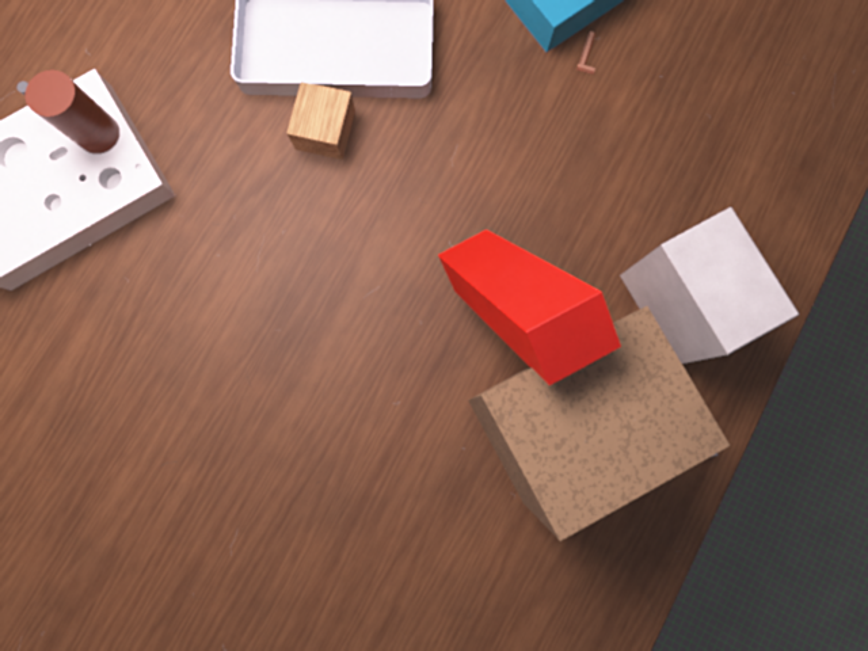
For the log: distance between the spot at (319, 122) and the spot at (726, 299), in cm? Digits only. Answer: 34
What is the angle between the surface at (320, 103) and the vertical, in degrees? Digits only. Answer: 90
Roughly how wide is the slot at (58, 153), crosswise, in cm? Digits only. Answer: 1
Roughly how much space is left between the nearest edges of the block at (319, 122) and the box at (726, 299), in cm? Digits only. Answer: 26
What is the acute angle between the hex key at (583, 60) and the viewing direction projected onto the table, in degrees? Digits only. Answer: 19
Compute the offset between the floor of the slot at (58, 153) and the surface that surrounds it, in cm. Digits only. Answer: 1
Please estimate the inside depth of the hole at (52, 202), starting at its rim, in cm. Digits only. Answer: 1
